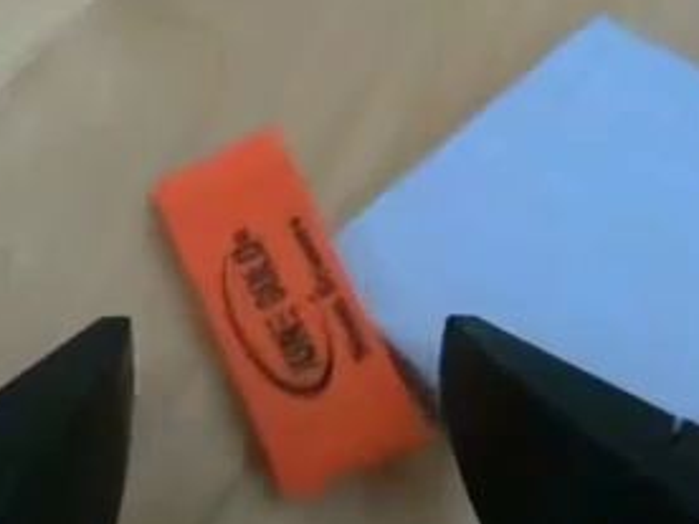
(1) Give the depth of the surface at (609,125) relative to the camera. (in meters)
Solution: 0.143 m
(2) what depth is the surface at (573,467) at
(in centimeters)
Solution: 8.1 cm
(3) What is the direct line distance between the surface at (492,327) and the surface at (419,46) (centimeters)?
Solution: 5.9 cm
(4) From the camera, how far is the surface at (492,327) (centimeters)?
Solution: 10.7 cm
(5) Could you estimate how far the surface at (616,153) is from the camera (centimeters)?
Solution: 14.0 cm
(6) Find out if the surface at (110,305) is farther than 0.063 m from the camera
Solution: Yes
